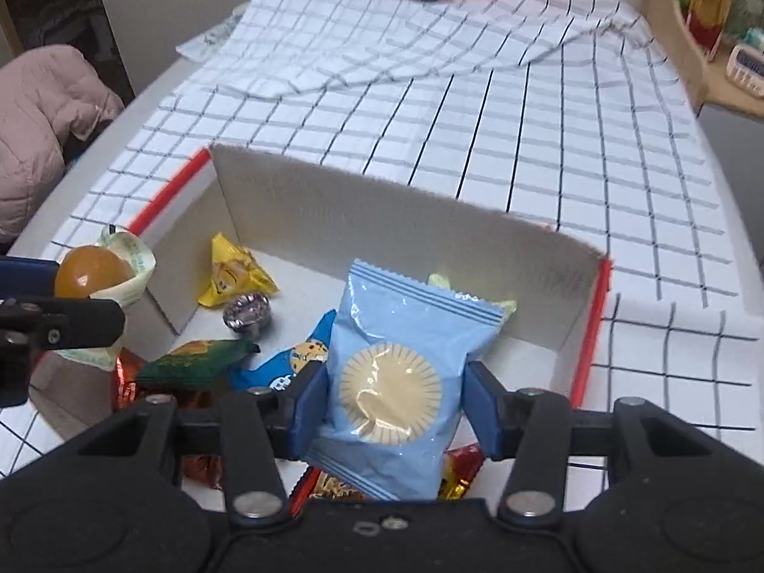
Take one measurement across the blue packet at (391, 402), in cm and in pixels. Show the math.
Real size ≈ 7.2 cm
Edges: (363, 491), (430, 285)
Size in the image = √((430 − 363)² + (491 − 285)²) = 217 px
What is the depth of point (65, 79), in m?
0.787
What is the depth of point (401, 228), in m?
0.295
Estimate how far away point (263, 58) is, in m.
0.609
